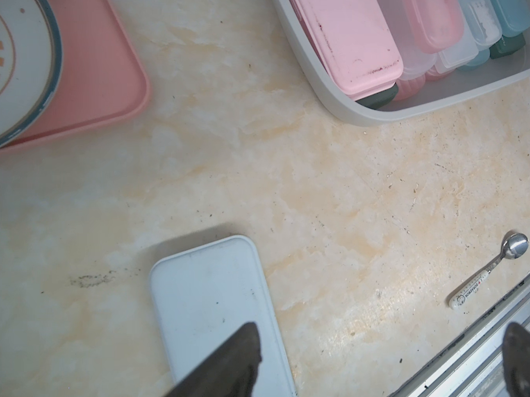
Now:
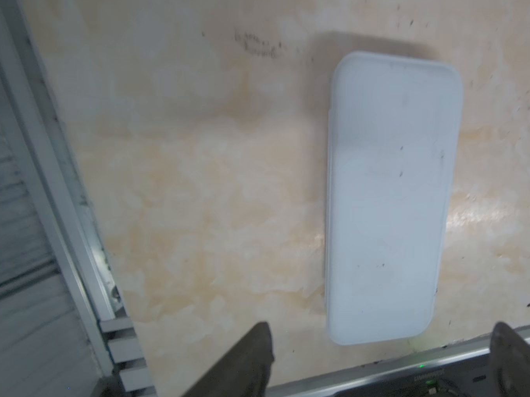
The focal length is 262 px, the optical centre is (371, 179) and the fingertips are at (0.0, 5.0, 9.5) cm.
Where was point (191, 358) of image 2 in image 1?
out of view
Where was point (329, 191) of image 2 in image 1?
[169, 359]
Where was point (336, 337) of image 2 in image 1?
out of view
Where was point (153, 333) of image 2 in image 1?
out of view
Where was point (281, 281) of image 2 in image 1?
out of view
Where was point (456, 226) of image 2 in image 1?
[305, 330]
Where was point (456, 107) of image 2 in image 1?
[251, 257]
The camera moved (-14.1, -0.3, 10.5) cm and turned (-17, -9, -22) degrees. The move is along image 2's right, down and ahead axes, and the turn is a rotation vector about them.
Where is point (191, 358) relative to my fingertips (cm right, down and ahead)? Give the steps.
In image 1: out of view, so can't triangulate
Depth ≈ 21.6 cm
Right of the camera ≈ -15.0 cm
Down from the camera ≈ 13.8 cm
Offset = (right, down, depth) − fingertips = (-15.0, 13.8, 21.6) − (0.0, 5.0, 9.5) = (-15.0, 8.8, 12.1) cm
Between the fingers? no
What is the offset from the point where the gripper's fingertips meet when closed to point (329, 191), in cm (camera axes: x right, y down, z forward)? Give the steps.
In image 1: (169, 359)
Lens distortion: small
Corrected for the turn = (169, 359) rotated by (17, 9, 22) degrees = (214, 190)
Parallax in x = 214 − 329 = -115 px
Pixels from centre = 214 − 371 = -157 px
Depth = (focal length × move right − pixels from centre × move ahead) / parallax = (262 × (-14.1) − (-157) × 10.5) / (-115) = (-3694.2 − (-1648.5)) / (-115) = -2045.7 / (-115) = 17.8 cm
Right of the camera = (x − centre x) × depth / focal length = (329 − 371) × 17.8 / 262 = -2.9 cm
Down from the camera = (y − centre y) × depth / focal length = (191 − 179) × 17.8 / 262 = 0.8 cm
Offset = (right, down, depth) − fingertips = (-2.9, 0.8, 17.8) − (0.0, 5.0, 9.5) = (-2.9, -4.2, 8.3) cm
Between the fingers? no
